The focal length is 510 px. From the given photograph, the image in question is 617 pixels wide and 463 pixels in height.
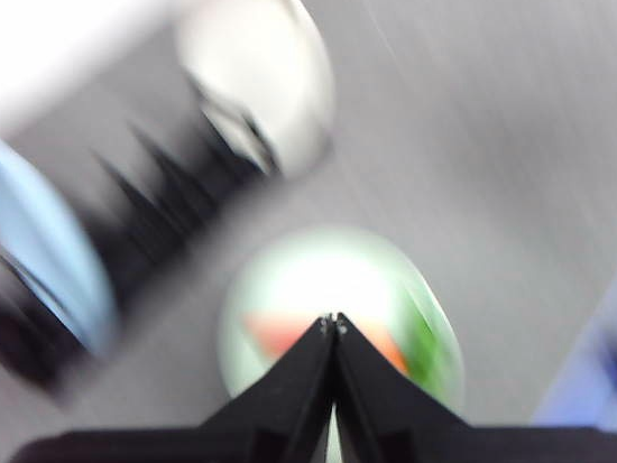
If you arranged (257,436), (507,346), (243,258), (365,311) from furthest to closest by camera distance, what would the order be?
(243,258) → (365,311) → (507,346) → (257,436)

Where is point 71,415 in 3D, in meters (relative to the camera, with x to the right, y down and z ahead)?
(-0.219, 0.170, 0.485)

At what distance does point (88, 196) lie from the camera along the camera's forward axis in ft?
2.06

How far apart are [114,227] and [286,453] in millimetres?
558

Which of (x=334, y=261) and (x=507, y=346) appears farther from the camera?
(x=334, y=261)

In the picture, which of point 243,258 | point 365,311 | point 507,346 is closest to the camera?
point 507,346

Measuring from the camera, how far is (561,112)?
56.7cm

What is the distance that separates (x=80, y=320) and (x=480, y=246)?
1.285 ft

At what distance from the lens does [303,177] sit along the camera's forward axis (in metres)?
0.58

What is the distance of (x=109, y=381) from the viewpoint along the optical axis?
0.50m

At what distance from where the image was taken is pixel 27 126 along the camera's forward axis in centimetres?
71.5

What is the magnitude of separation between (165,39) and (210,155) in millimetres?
258

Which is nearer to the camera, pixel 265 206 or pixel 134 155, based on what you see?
pixel 265 206

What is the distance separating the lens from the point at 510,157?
1.793 ft

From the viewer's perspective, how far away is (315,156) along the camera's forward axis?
598mm

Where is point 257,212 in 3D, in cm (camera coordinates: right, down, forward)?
(-5.7, -2.1, 57.4)

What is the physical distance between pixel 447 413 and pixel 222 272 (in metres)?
0.47

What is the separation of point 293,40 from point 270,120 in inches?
3.59

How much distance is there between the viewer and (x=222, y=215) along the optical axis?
571 millimetres

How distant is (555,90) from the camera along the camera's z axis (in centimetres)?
58.7

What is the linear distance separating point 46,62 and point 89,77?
0.09m

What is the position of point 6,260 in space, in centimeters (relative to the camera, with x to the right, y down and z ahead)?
(-30.2, 2.9, 52.8)

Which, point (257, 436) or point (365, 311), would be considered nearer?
point (257, 436)
